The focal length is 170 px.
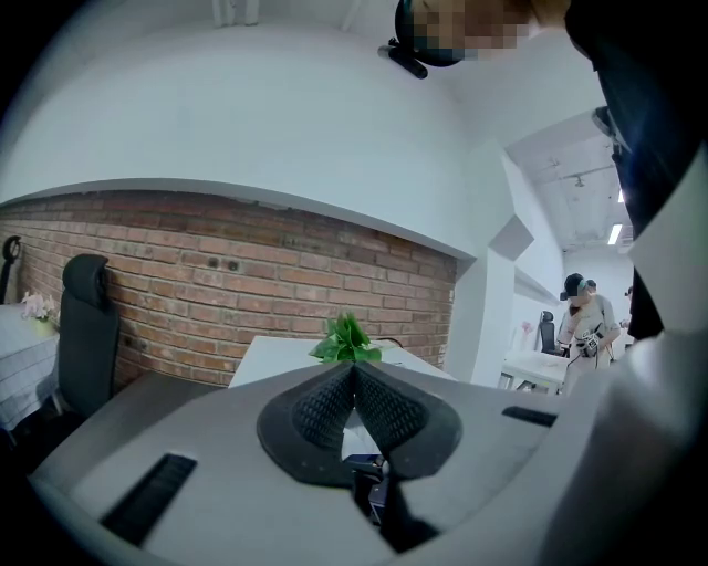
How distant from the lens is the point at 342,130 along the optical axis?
48.0 centimetres

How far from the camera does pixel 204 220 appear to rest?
1.413 ft

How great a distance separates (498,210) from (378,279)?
0.711m

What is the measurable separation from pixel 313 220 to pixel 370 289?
0.339 m

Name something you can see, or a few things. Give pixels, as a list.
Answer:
- person [583,325]

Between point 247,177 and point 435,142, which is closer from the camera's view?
point 247,177

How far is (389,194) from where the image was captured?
0.545m

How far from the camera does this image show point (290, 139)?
41.4cm

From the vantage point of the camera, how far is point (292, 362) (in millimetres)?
309

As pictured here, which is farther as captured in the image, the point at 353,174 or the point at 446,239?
the point at 446,239

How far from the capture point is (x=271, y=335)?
51.8cm

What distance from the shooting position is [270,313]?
52.0cm

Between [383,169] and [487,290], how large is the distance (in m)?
0.724

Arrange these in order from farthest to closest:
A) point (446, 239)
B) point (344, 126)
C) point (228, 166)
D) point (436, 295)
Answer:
point (436, 295) > point (446, 239) > point (344, 126) > point (228, 166)

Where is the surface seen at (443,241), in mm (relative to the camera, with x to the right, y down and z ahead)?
(374, -166, 643)

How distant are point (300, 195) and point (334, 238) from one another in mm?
211

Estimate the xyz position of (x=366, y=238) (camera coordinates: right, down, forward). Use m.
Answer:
(0.051, -0.173, 0.658)

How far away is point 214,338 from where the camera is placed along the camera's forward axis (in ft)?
1.448
